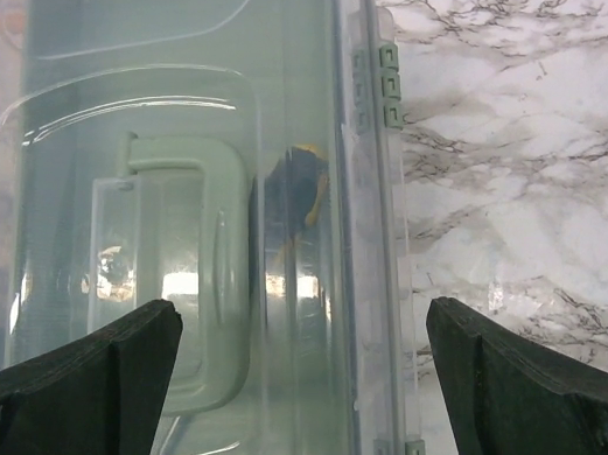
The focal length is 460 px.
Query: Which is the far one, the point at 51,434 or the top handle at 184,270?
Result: The top handle at 184,270.
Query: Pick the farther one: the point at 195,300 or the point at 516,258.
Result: The point at 516,258.
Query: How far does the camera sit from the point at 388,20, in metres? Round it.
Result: Approx. 0.41 m.
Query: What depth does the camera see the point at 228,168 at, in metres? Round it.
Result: Approx. 0.19 m.
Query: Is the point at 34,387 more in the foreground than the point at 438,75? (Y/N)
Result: Y.
